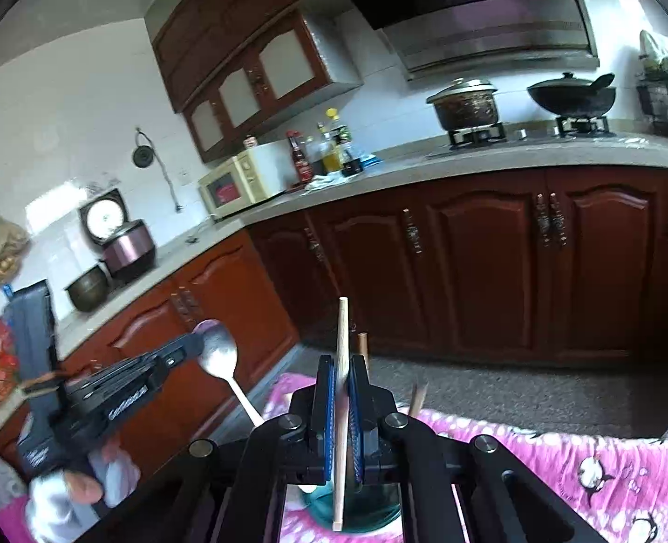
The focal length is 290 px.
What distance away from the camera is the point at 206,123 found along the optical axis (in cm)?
145.6

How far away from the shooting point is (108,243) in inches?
34.93

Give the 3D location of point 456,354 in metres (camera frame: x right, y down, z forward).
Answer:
(0.474, 0.315, 1.004)

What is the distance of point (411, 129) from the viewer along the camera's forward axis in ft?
3.920

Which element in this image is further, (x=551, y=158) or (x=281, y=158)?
(x=281, y=158)

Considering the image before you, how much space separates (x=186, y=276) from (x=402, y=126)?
1.163 meters

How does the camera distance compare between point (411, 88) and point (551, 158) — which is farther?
point (411, 88)

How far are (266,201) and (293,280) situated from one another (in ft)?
1.468

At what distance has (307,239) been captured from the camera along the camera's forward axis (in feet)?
3.668

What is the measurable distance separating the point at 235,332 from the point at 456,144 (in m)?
1.186

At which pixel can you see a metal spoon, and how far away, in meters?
[218, 350], 0.234 meters

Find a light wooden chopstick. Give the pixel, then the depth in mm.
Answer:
(342, 381), 109 mm

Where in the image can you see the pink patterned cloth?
[612,464]

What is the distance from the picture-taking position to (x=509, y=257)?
2.348 feet

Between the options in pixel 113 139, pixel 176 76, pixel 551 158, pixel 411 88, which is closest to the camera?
pixel 551 158

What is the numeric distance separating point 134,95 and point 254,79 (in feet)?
2.865

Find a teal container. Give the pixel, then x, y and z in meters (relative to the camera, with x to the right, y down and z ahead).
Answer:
(356, 516), at (0.021, 0.231, 0.200)

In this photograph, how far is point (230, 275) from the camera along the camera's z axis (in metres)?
1.220

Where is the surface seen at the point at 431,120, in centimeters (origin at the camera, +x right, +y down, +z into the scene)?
(43.3, -69.0, 111.8)

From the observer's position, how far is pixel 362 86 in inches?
46.82

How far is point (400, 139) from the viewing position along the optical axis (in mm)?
1247
